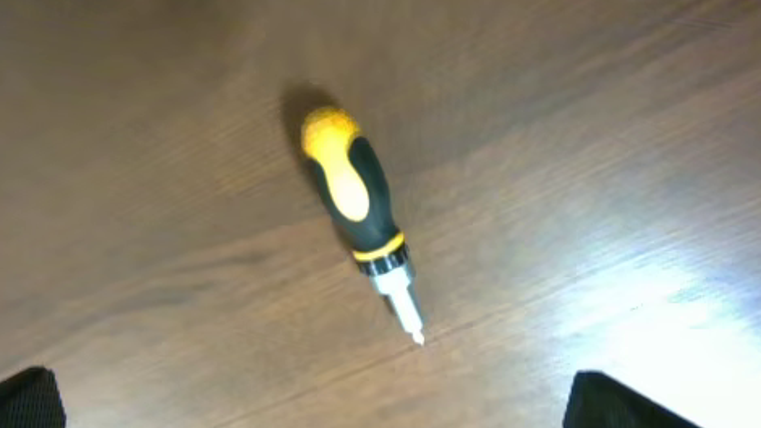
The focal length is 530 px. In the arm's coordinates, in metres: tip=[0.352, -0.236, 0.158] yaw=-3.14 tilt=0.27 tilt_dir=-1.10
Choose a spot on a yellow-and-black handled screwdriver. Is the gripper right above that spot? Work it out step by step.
Yellow-and-black handled screwdriver: pixel (337, 148)
Going straight down, the gripper lands at: (354, 227)
Error right in the image ≈ -0.008 m
Error up in the image ≈ 0.034 m
Image right, in the arm's axes = (cos(yaw), sin(yaw)) = (cos(-3.14), sin(-3.14)) = (-1.000, -0.002)
Image up, in the arm's axes = (-sin(yaw), cos(yaw)) = (0.002, -1.000)
Move = error right × image right + error up × image up = -0.008 × (-1.000, -0.002) + 0.034 × (0.002, -1.000) = (0.008, -0.034) m
Target = tip + move = (0.352, -0.236) + (0.008, -0.034) = (0.360, -0.270) m
Distance to move = √(0.008² + (-0.034)²) = 0.035 m
Lined up (within 0.02 m)? 0.035 ≥ 0.02, so no
